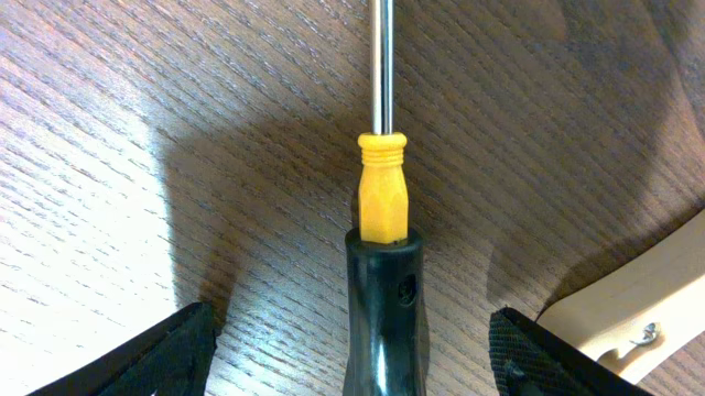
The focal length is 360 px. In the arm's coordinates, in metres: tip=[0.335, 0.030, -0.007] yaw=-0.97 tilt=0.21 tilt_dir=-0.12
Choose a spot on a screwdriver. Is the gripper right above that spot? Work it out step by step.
Screwdriver: at (382, 243)
Where the gripper would land: (351, 325)
Offset right in the image: about 0.006 m
Offset up in the image: about 0.028 m
Image right, in the arm's axes = (cos(yaw), sin(yaw)) = (cos(-0.97), sin(-0.97)) = (0.565, -0.825)
Image up, in the arm's axes = (-sin(yaw), cos(yaw)) = (0.825, 0.565)
Move = offset right * image right + offset up * image up = 0.006 * (0.565, -0.825) + 0.028 * (0.825, 0.565) = (0.026, 0.011) m
Target = tip + move = (0.335, 0.030) + (0.026, 0.011) = (0.361, 0.041) m
Distance to move = sqrt(0.026^2 + 0.011^2) = 0.028 m
Lined up (within 0.02 m)? 0.028 >= 0.02, so no
